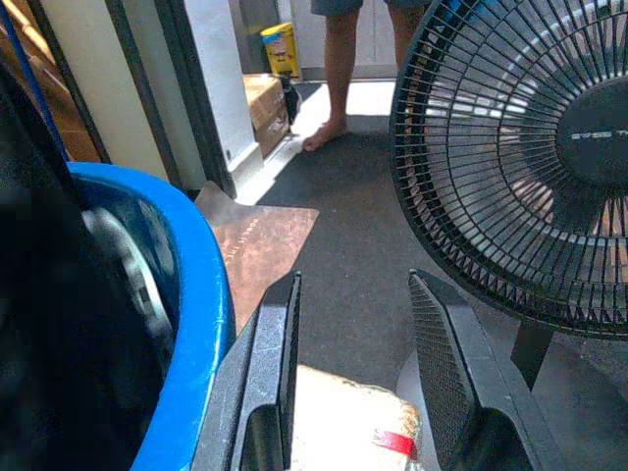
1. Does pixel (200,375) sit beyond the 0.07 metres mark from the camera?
Yes
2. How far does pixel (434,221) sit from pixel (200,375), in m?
0.285 metres
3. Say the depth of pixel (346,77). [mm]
1312 millimetres
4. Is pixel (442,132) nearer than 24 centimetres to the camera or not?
No
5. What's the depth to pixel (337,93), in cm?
133.3 centimetres
